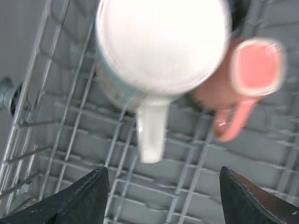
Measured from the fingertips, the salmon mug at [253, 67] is 0.120 meters away.
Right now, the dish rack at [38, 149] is 0.193 meters from the gripper tips.
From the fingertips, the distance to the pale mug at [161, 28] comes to 0.079 meters.
